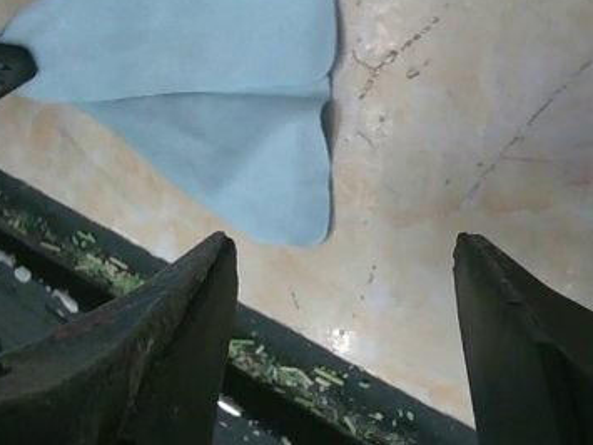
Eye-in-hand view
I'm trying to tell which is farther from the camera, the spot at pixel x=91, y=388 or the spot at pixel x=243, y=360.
That would be the spot at pixel x=243, y=360.
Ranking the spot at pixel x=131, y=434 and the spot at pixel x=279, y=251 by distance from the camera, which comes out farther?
Farther: the spot at pixel x=279, y=251
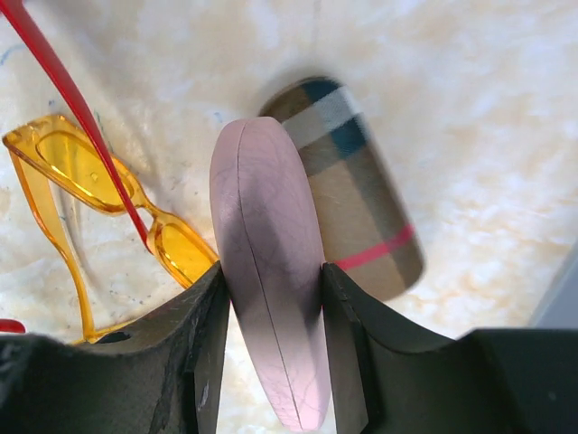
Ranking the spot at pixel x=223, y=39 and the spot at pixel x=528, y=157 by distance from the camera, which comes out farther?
Farther: the spot at pixel x=528, y=157
